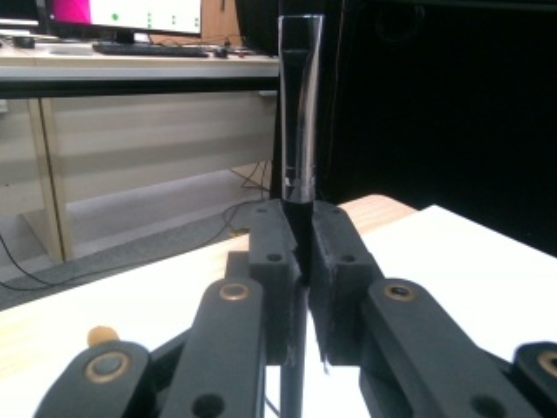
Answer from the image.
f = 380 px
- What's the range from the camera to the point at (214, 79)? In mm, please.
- 1085 mm
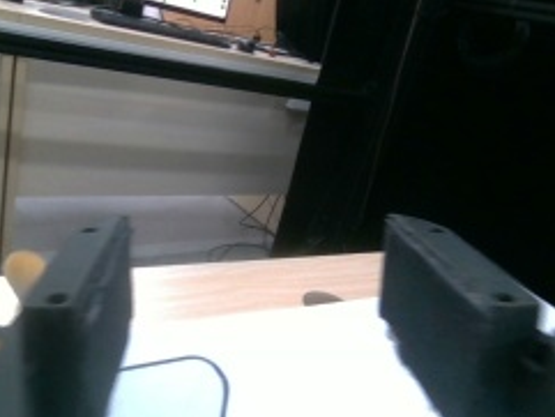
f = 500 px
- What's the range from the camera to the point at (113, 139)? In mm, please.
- 1449 mm
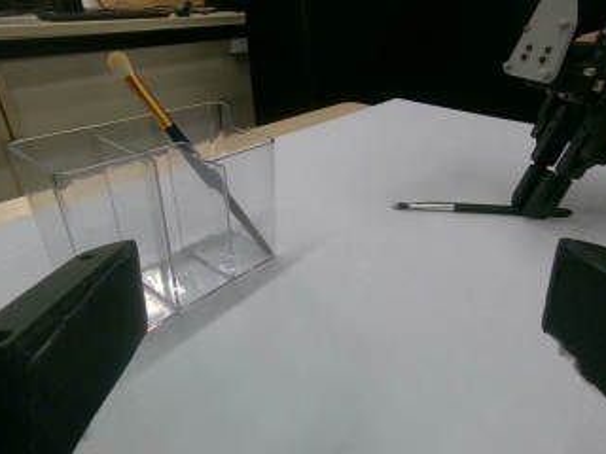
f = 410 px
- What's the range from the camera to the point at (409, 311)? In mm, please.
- 248 mm
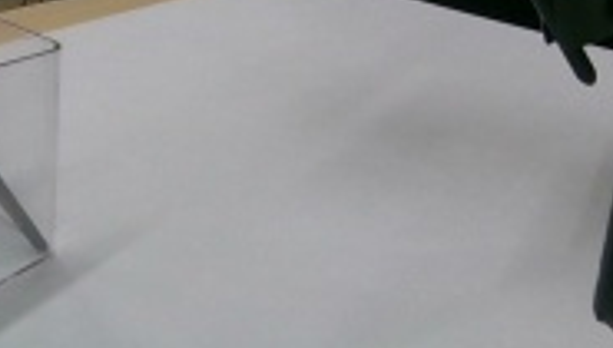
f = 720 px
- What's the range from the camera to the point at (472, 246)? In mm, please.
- 332 mm
